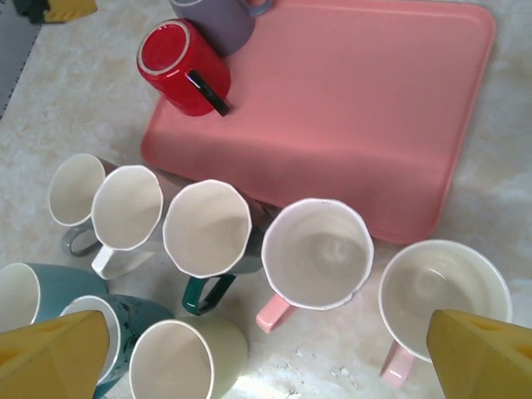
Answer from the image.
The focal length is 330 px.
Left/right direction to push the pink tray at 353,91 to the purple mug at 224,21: left.
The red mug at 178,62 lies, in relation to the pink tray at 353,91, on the left side of it in the image.
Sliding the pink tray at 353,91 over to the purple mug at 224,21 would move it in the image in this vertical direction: up.
